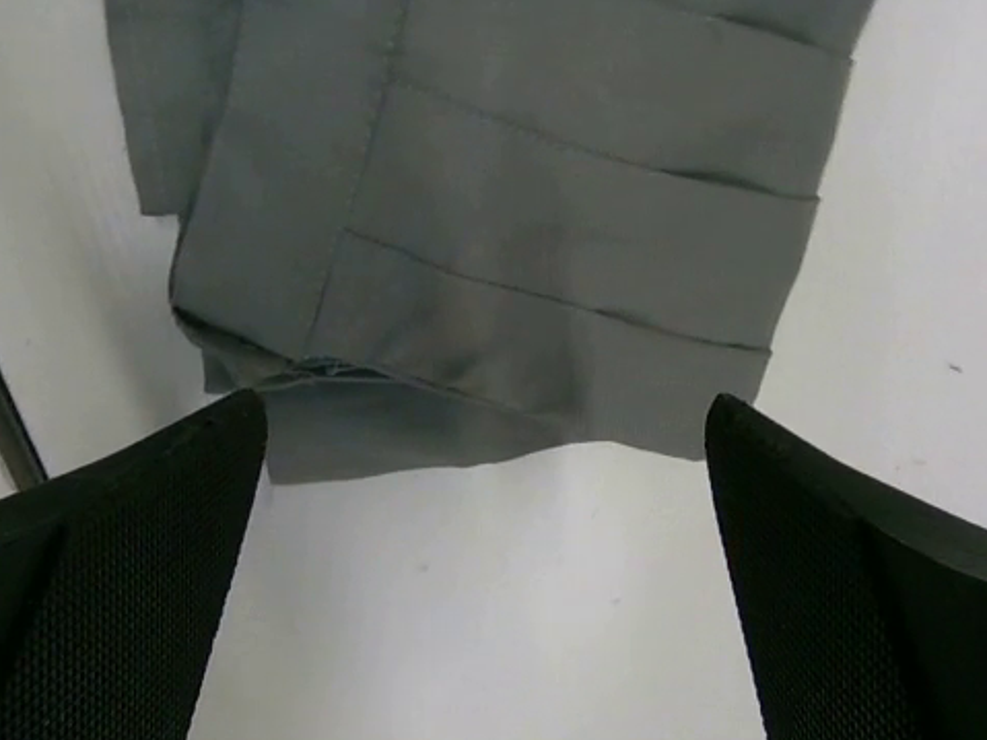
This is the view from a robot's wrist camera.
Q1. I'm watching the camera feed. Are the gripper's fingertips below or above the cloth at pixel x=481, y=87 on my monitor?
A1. below

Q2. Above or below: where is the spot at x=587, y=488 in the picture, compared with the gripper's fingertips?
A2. below

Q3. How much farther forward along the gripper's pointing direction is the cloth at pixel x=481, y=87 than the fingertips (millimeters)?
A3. 110

